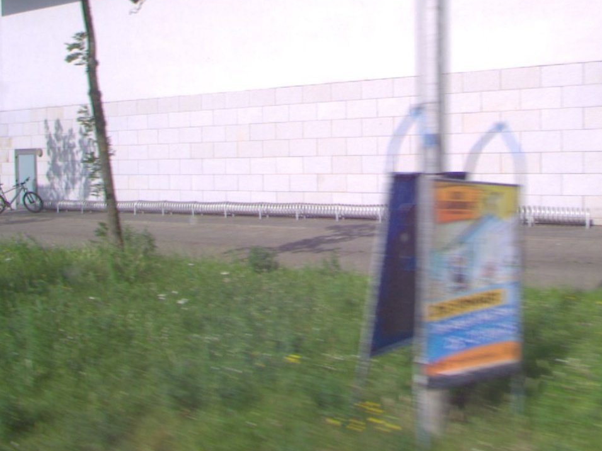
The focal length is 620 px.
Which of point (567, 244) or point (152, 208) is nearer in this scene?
point (567, 244)

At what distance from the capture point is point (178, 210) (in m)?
19.7

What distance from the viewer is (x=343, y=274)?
686 centimetres

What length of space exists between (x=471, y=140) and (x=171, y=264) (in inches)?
331

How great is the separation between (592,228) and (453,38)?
10.5 meters

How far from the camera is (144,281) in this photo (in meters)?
6.83

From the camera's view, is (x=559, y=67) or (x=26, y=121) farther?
(x=26, y=121)

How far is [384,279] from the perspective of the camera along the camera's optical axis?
6.70 m

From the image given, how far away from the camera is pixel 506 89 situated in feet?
44.0

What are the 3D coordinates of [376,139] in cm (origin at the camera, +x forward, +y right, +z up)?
(1554, 192, 210)

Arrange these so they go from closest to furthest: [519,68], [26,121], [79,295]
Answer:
[79,295]
[519,68]
[26,121]

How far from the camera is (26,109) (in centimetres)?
2391

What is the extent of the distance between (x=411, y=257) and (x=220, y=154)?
15884 mm

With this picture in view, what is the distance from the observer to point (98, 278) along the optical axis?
6.93 metres

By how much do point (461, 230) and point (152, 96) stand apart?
60.9 feet

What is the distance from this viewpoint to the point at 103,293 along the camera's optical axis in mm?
6506

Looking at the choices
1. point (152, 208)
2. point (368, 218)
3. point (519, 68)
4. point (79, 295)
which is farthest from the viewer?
point (152, 208)

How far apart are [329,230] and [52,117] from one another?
46.3 feet

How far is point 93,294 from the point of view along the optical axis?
648 centimetres

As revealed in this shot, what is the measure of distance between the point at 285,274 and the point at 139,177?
14.3 meters

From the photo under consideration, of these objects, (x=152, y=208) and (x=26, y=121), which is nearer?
(x=152, y=208)

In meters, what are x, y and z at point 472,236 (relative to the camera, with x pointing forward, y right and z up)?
(2.82, 0.80, -0.05)

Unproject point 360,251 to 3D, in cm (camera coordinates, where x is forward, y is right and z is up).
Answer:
(1024, 100, -41)
